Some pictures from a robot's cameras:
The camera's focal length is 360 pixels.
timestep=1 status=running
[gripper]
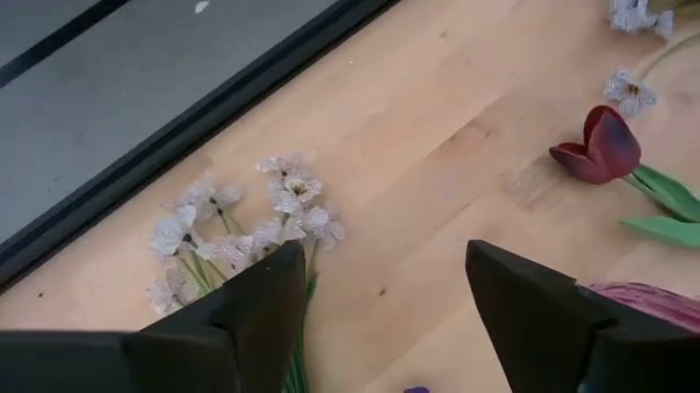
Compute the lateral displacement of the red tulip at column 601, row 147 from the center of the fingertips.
Right: 148 mm
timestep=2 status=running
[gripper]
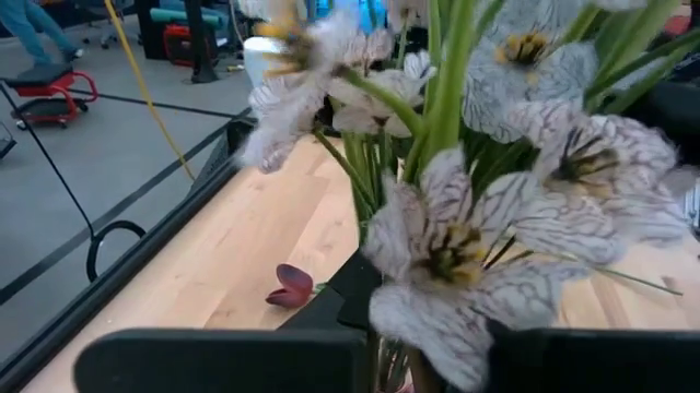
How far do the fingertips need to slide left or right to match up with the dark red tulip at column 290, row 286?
Left: 77 mm
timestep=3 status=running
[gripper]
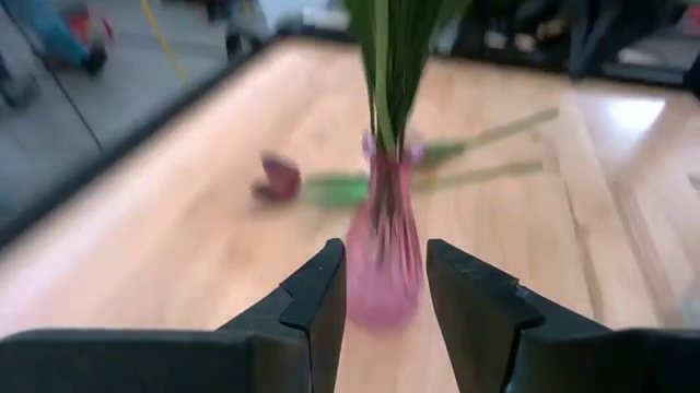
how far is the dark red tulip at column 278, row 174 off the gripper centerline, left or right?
Left: 86 mm
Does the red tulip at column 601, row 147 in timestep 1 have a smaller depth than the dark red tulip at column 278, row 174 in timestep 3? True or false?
True
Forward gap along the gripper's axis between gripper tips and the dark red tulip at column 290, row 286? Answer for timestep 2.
Roughly 226 mm
